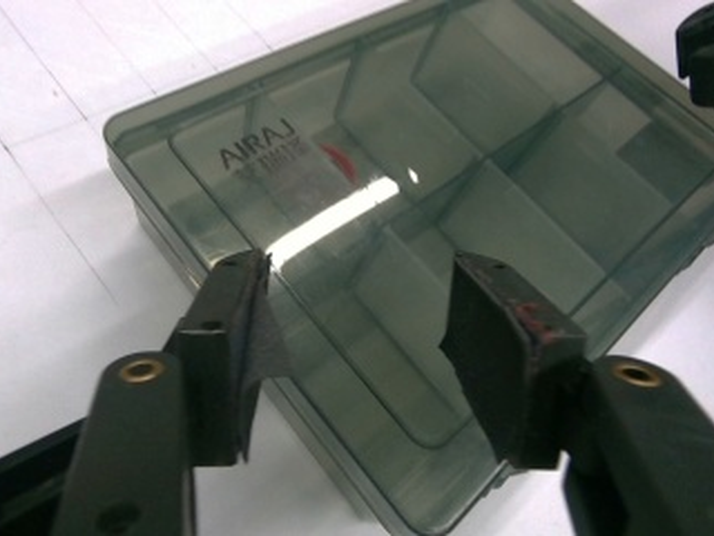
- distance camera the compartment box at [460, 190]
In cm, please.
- approximately 18.0 cm
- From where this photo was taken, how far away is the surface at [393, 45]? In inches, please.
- approximately 7.7 in
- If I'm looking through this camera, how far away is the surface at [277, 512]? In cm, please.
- approximately 13.7 cm
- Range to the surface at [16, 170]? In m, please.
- approximately 0.162 m
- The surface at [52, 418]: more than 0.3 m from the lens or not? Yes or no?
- no
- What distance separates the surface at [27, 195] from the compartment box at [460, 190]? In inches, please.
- approximately 6.0 in
